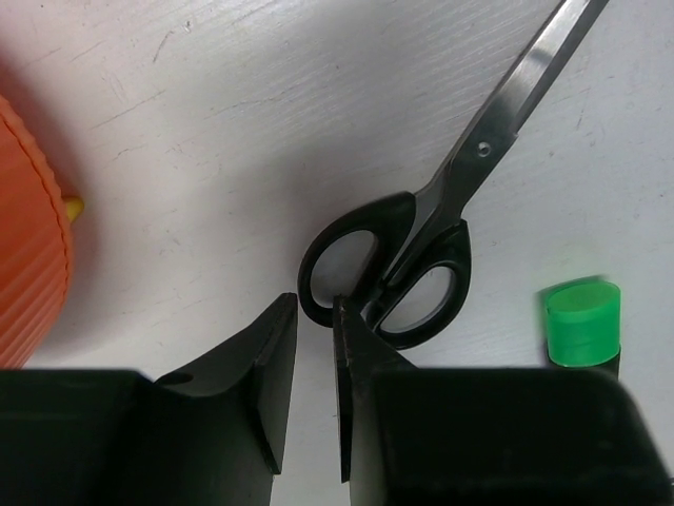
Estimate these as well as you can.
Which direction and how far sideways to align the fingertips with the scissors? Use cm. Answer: right: 3.8cm
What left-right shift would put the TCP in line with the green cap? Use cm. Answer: right: 10.0cm
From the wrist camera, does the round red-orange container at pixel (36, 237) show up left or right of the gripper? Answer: left
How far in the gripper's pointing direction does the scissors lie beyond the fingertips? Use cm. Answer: 2.0cm
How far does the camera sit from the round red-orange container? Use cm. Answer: 11.4cm
